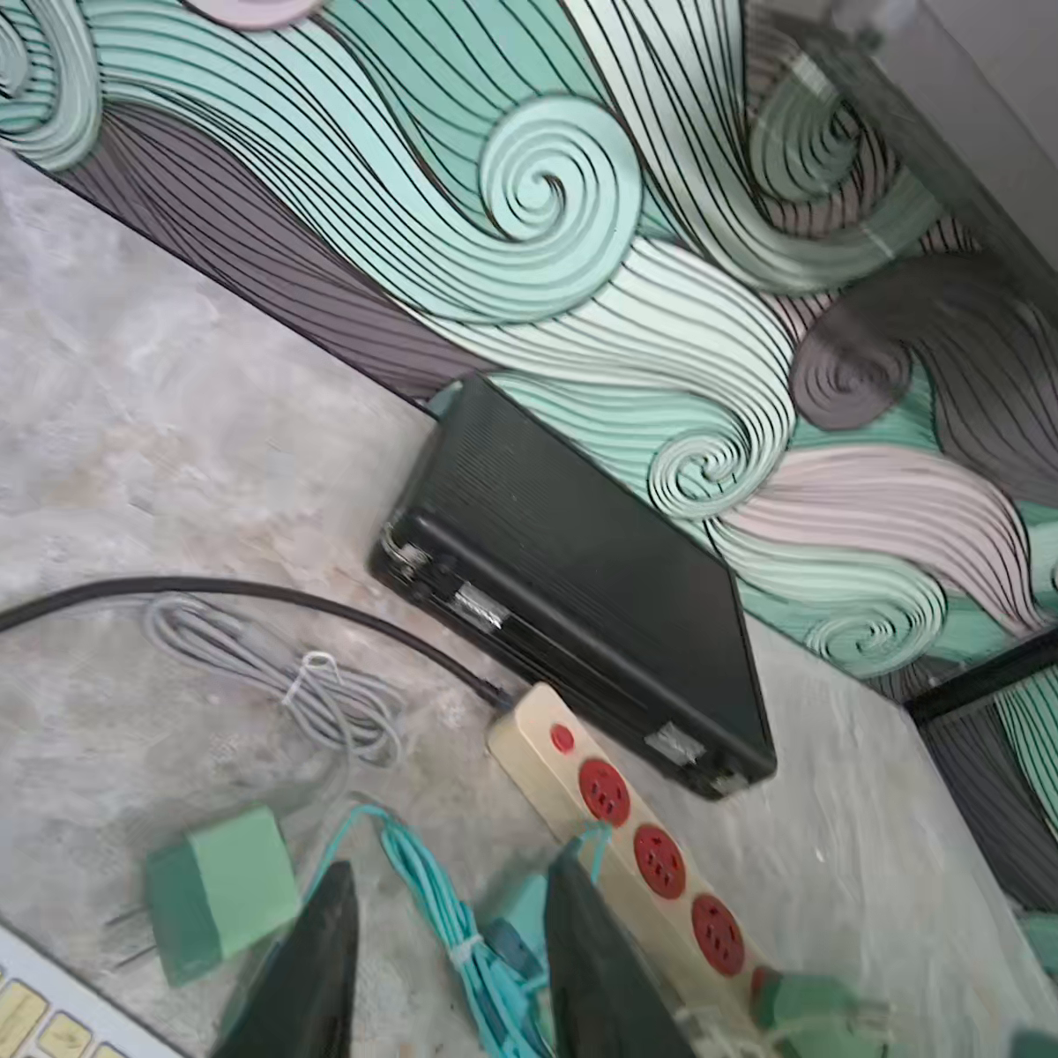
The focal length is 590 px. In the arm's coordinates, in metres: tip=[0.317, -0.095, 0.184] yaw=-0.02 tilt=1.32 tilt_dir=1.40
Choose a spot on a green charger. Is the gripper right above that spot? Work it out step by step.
Green charger: pixel (219, 883)
Going straight down, the gripper lands at: (177, 1049)
Offset right in the picture: about -0.006 m, after correcting for the viewing angle (in raw pixels, the point is right of the landing spot)
Offset up in the picture: about 0.040 m
Picture right, in the arm's axes = (cos(yaw), sin(yaw)) = (cos(-0.02), sin(-0.02)) = (1.000, -0.020)
Picture up, in the arm's axes = (-sin(yaw), cos(yaw)) = (0.020, 1.000)
Move = offset right * picture right + offset up * picture up = -0.006 * (1.000, -0.020) + 0.040 * (0.020, 1.000) = (-0.005, 0.040) m
New position = tip + move = (0.317, -0.095) + (-0.005, 0.040) = (0.312, -0.055) m
Distance to move = sqrt((-0.005)^2 + 0.040^2) = 0.040 m
Lined up (within 0.02 m)? 0.040 >= 0.02, so no
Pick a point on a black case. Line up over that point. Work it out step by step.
Black case: pixel (519, 545)
Going straight down, the gripper lands at: (177, 1049)
Offset right in the picture: about 0.116 m
Offset up in the picture: about 0.233 m
Picture right, in the arm's axes = (cos(yaw), sin(yaw)) = (cos(-0.02), sin(-0.02)) = (1.000, -0.020)
Picture up, in the arm's axes = (-sin(yaw), cos(yaw)) = (0.020, 1.000)
Move = offset right * picture right + offset up * picture up = 0.116 * (1.000, -0.020) + 0.233 * (0.020, 1.000) = (0.121, 0.231) m
New position = tip + move = (0.317, -0.095) + (0.121, 0.231) = (0.438, 0.136) m
Distance to move = sqrt(0.121^2 + 0.231^2) = 0.261 m
Lined up before moving (within 0.02 m)? 0.261 >= 0.02, so no
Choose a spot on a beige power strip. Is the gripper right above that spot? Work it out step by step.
Beige power strip: pixel (684, 927)
Going straight down, the gripper lands at: (177, 1049)
Offset right in the picture: about 0.237 m
Offset up in the picture: about 0.061 m
Picture right, in the arm's axes = (cos(yaw), sin(yaw)) = (cos(-0.02), sin(-0.02)) = (1.000, -0.020)
Picture up, in the arm's axes = (-sin(yaw), cos(yaw)) = (0.020, 1.000)
Move = offset right * picture right + offset up * picture up = 0.237 * (1.000, -0.020) + 0.061 * (0.020, 1.000) = (0.238, 0.056) m
New position = tip + move = (0.317, -0.095) + (0.238, 0.056) = (0.555, -0.039) m
Distance to move = sqrt(0.238^2 + 0.056^2) = 0.244 m
Lined up (within 0.02 m)? 0.244 >= 0.02, so no
